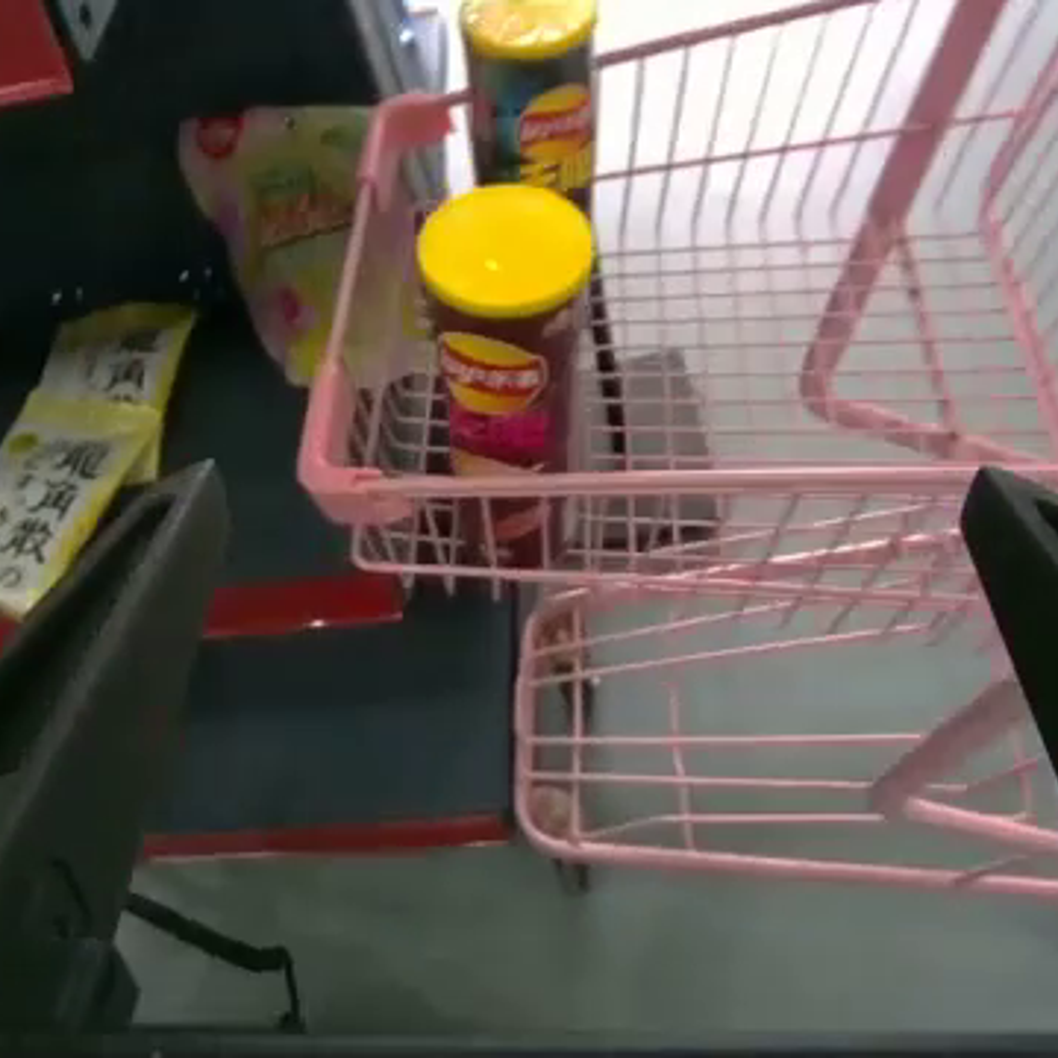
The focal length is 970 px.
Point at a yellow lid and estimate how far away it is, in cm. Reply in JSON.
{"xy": [504, 245], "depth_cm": 36.7}
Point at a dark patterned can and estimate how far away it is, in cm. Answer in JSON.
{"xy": [536, 160], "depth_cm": 51.1}
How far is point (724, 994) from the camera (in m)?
0.95
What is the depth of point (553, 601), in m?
1.04
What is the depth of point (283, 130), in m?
0.66
